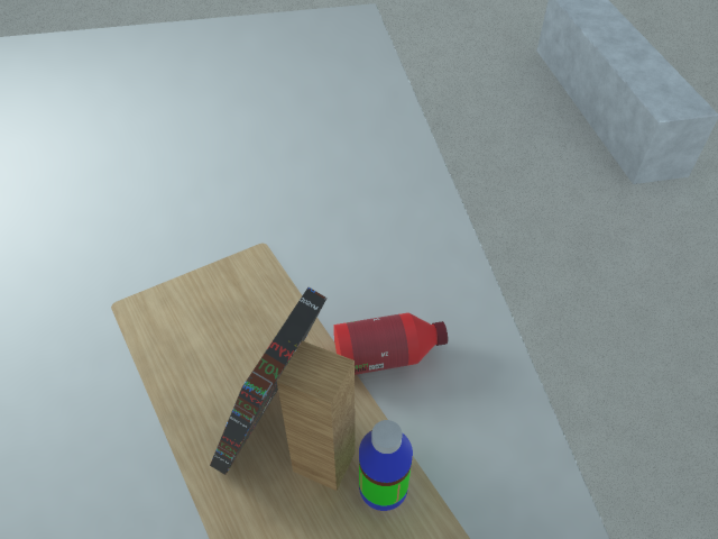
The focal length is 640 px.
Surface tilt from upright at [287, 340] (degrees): 71°
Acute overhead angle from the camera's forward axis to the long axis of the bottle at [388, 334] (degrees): 79°
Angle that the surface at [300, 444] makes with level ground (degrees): 90°
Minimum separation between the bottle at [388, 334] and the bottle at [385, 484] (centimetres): 10.9 centimetres
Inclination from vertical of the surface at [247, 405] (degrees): 0°
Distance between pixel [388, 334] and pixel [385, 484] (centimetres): 19.4 centimetres
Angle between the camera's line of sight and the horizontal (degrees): 48°
